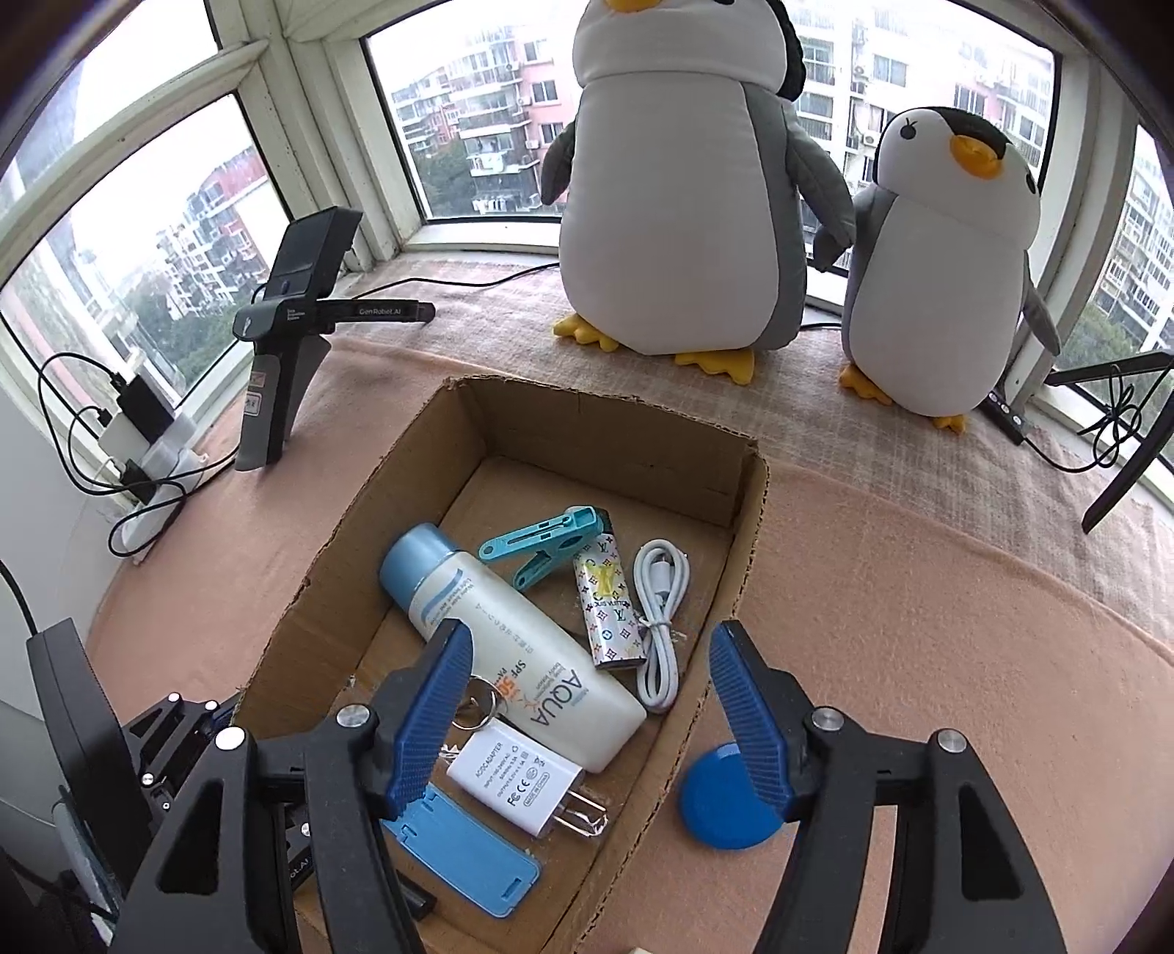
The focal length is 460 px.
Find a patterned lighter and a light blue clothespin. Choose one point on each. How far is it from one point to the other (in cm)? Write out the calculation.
Patterned lighter: at (609, 614), depth ≈ 18.8 cm
Light blue clothespin: at (560, 538), depth ≈ 19.7 cm
Offset across the image ≈ 3.8 cm
Depth offset = 19.7 - 18.8 = 0.9 cm
Distance = sqrt(offset across the image^2 + depth offset^2) = sqrt(3.8^2 + 0.9^2) = 3.9 cm
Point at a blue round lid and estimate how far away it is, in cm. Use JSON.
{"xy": [723, 813], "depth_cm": 15.0}
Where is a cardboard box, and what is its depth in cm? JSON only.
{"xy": [495, 455], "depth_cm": 26.9}
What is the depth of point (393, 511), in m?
0.214
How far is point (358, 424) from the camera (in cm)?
31.4
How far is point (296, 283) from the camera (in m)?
0.266
